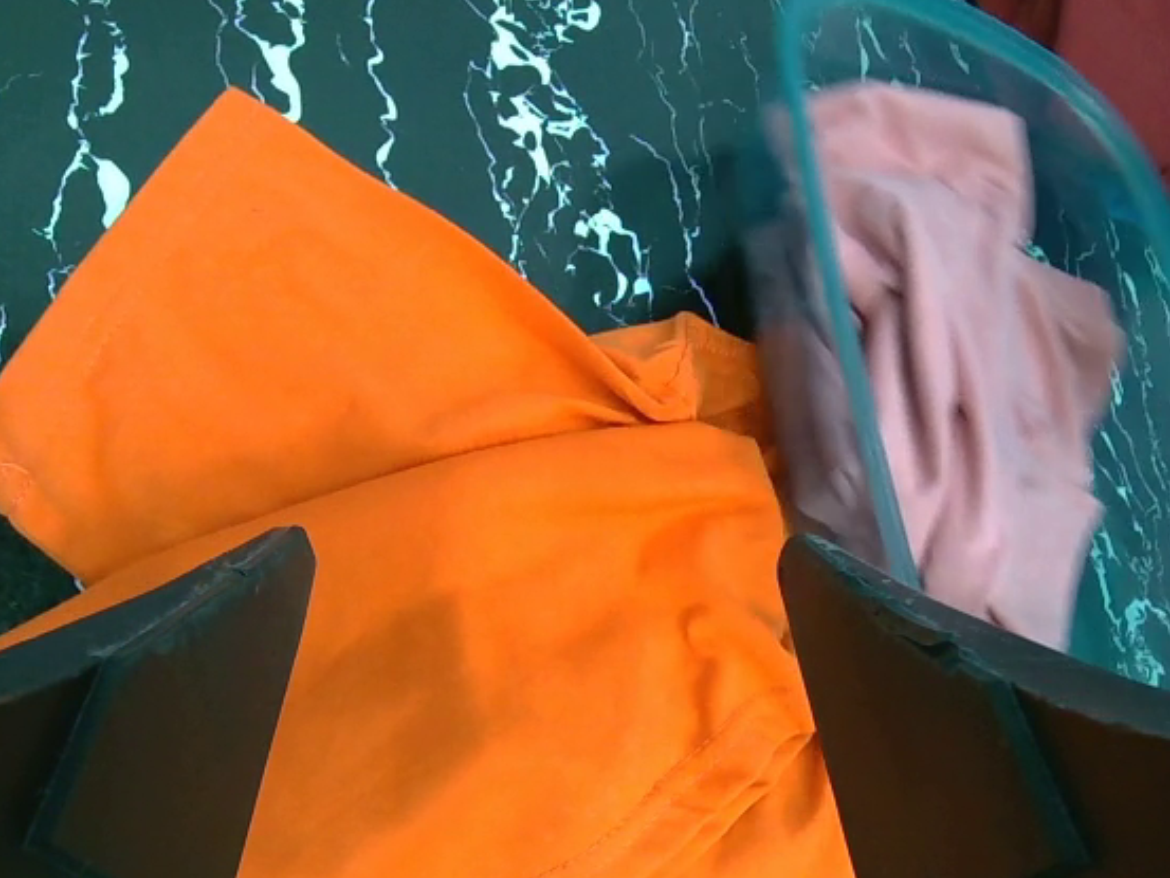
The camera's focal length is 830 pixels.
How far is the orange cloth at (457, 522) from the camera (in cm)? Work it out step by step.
Physical size ≈ 23.0 cm
Edge pixels: (20, 528), (780, 519)
Apparent size = sqrt((780 - 20)^2 + (528 - 519)^2) = 760 px
Distance = focal length * physical size / apparent size = 830 * 23.0 / 760 = 25.1 cm
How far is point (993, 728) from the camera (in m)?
0.081
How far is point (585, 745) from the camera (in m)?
0.236
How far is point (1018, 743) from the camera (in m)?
0.077
